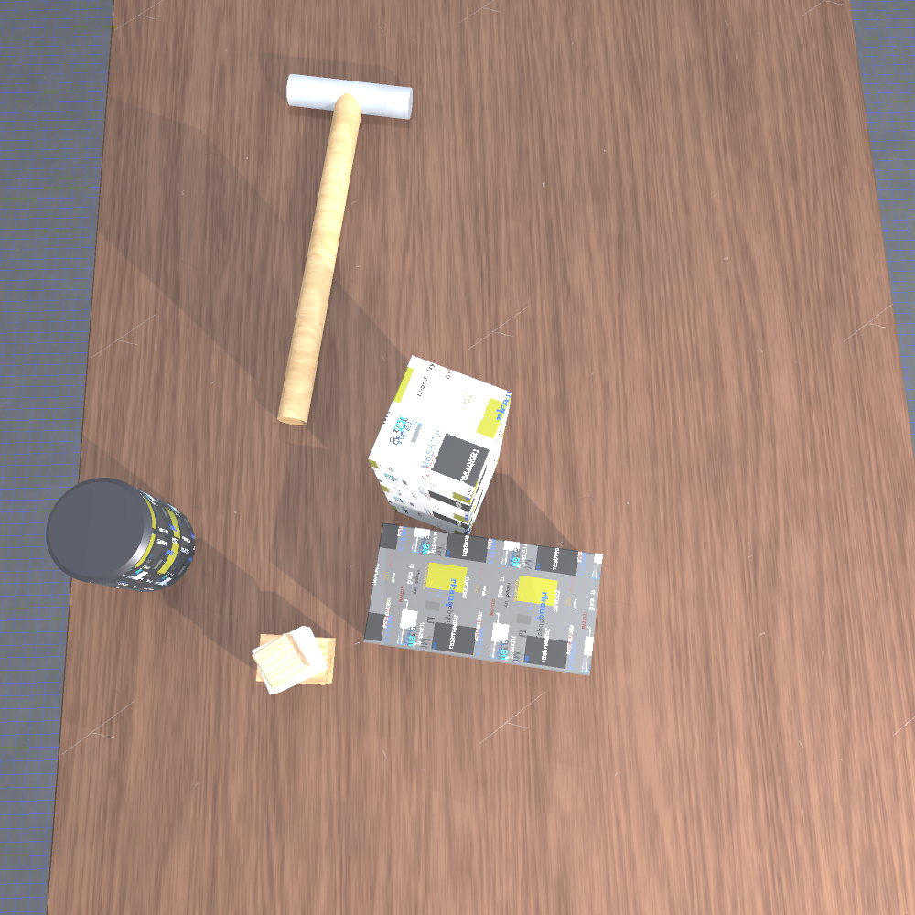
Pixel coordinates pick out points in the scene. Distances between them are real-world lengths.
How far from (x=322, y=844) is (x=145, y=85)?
681mm

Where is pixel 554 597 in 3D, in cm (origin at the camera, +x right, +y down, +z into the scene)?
(7.1, 10.1, 62.8)

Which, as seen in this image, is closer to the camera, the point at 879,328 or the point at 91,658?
the point at 91,658

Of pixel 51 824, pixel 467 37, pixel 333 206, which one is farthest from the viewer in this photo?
pixel 51 824

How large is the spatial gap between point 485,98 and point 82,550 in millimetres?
527

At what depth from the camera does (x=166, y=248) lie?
765 millimetres

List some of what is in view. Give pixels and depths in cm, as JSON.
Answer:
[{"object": "hammer", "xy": [328, 217], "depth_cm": 74.3}, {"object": "can", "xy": [119, 536], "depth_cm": 59.9}]

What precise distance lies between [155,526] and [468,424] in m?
0.25

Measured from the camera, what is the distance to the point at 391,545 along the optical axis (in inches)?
25.04

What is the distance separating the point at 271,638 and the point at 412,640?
4.40 inches

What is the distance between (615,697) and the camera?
2.234 feet

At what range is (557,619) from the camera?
2.048 ft

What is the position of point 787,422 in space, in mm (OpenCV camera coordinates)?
(279, -30, 729)

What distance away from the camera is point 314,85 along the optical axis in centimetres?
77.0

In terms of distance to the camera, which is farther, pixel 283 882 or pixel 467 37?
pixel 467 37

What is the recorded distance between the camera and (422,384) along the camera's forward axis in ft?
1.74

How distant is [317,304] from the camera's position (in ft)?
2.39

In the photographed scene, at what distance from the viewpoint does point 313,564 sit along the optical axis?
27.72 inches
